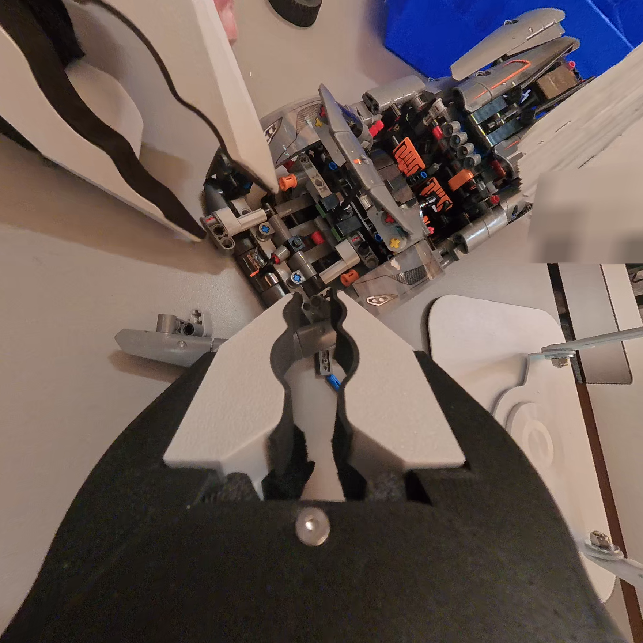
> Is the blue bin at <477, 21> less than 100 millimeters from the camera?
nope
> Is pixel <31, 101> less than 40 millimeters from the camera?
nope
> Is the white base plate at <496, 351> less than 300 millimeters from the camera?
yep
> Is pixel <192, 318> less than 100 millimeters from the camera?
nope
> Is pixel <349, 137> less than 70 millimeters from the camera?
nope
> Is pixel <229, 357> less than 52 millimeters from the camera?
nope
